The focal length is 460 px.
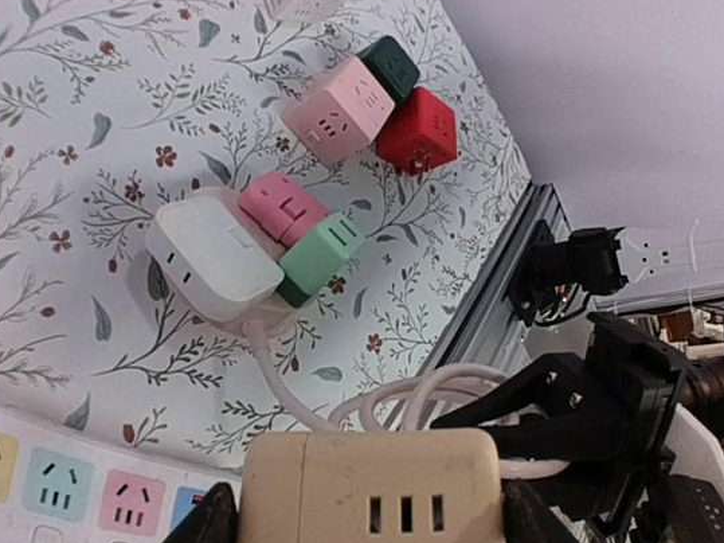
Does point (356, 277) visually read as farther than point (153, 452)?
Yes

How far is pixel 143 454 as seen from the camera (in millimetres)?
215

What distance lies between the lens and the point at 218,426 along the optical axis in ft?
0.914

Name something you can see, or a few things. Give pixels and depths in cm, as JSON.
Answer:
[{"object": "beige cube socket", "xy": [384, 523], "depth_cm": 8.0}]

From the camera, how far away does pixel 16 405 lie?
193mm

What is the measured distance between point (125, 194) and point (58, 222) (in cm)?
4.8

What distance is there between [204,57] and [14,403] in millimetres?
278

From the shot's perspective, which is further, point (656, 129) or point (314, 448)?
point (656, 129)

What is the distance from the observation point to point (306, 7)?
364 millimetres

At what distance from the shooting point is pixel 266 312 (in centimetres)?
24.6

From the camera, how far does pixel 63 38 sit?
0.238 m

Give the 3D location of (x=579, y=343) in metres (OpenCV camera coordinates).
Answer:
(0.347, 0.115, 0.670)

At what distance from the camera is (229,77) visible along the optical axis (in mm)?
332

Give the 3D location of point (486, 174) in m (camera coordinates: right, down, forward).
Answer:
(0.170, -0.133, 0.601)

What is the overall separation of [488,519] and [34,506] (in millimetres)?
216

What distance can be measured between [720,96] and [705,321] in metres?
0.806

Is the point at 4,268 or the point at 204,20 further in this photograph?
the point at 204,20

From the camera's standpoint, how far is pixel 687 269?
1.471ft
